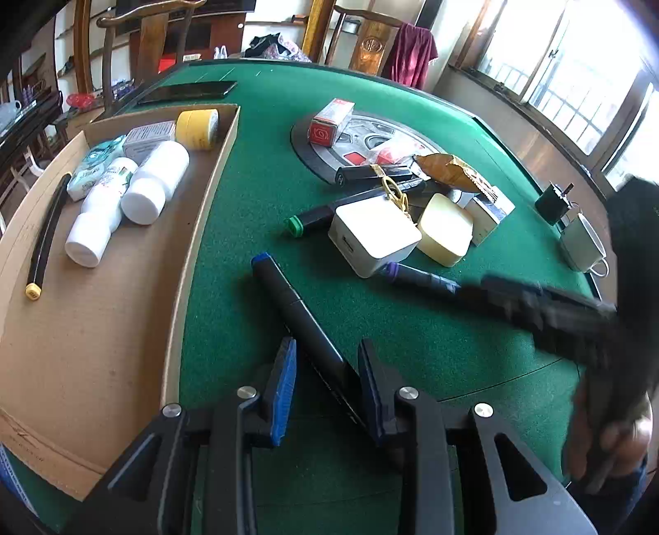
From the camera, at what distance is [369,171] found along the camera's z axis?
19.9cm

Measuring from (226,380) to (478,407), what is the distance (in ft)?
0.367

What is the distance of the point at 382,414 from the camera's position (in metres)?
0.068

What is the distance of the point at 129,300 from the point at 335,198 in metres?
0.167

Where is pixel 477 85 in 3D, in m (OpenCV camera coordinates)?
(1.031, -1.324, 1.121)

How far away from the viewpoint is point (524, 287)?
113mm

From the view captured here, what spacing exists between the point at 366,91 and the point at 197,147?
0.386 metres

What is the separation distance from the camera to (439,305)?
0.166m

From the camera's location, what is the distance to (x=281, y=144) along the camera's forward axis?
0.227m

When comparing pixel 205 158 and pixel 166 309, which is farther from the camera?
pixel 205 158

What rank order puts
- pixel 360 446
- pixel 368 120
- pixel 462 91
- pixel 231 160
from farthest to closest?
1. pixel 462 91
2. pixel 368 120
3. pixel 231 160
4. pixel 360 446

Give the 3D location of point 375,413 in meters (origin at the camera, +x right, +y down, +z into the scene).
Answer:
(0.015, 0.042, 0.070)

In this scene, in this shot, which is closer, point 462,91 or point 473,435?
point 473,435

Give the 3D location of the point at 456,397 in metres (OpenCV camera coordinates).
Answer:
(0.082, 0.075, 0.133)

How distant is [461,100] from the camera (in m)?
1.302

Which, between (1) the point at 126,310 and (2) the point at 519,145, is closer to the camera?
(1) the point at 126,310

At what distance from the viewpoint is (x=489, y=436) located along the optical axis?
51 millimetres

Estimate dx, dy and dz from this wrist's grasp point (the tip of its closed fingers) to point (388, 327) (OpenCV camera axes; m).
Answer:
(0.037, -0.005, 0.018)

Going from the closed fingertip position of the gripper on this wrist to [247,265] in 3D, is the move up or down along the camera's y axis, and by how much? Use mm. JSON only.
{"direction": "up", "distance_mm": 43}

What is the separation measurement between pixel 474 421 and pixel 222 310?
129 millimetres

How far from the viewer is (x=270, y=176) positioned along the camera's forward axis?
19.7 centimetres

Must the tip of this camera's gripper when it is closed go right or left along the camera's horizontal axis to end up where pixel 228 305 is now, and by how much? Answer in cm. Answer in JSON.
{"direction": "left", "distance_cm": 5.5}

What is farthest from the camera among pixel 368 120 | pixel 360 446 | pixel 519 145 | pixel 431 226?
pixel 519 145

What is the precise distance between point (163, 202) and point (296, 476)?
0.176m

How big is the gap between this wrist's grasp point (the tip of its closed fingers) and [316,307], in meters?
0.025

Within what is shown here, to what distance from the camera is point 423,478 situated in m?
0.042

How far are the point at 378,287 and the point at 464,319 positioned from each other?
71 millimetres
